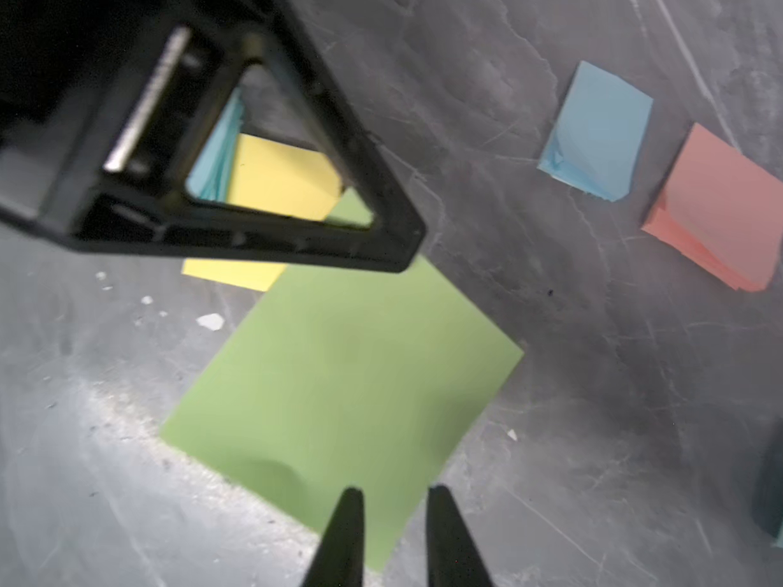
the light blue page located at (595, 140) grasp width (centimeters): 5
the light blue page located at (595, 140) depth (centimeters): 25
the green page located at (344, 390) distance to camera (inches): 5
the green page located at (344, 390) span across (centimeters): 7
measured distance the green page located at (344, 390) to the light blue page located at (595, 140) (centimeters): 21
